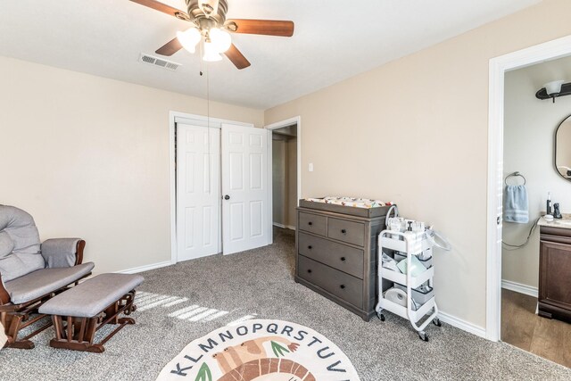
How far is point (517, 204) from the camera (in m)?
2.500
